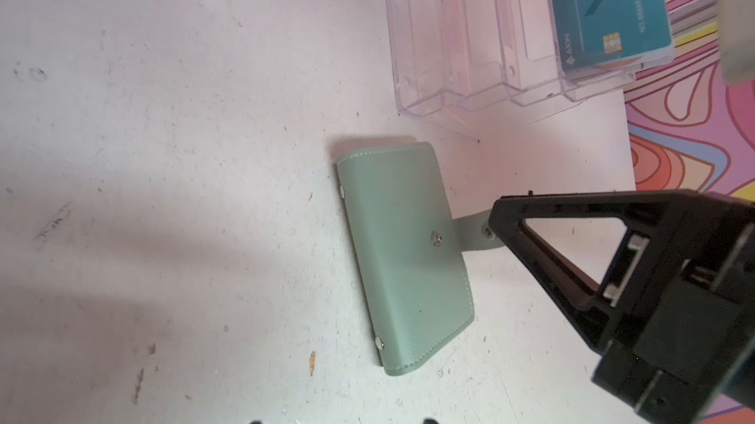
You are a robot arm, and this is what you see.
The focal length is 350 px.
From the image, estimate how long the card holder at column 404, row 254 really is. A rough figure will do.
I'd put the card holder at column 404, row 254 at 108 mm.
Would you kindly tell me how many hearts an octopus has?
An octopus has three hearts.
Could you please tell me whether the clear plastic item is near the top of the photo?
Yes, it is.
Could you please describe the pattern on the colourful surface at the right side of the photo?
It has bright, swirling, curvy shapes in many colours.
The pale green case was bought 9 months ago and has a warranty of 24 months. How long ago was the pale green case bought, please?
It was bought 9 months ago.
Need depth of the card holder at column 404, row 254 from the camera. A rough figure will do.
Maybe 184 mm.
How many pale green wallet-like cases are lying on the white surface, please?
Just one.
